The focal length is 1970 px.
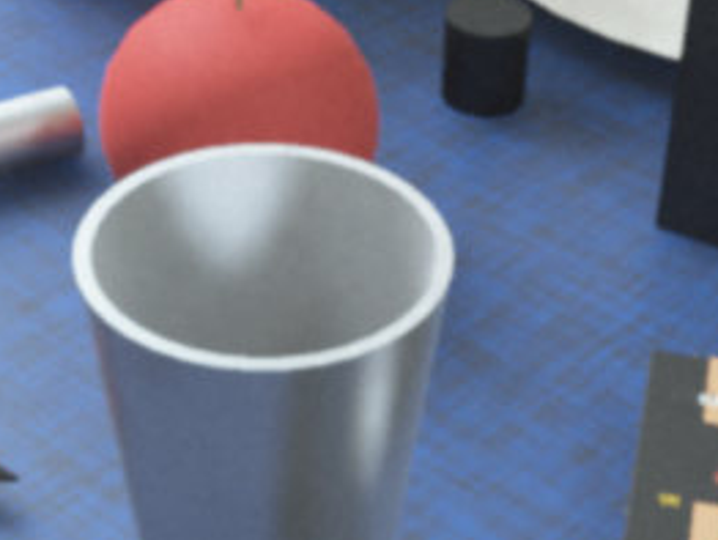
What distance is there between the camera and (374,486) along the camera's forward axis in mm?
414

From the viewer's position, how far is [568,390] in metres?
0.534

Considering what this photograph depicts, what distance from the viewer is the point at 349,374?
0.383m

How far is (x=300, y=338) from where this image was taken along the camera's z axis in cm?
45.8

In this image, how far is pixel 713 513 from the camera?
0.456 metres

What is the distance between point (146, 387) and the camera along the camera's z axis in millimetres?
390
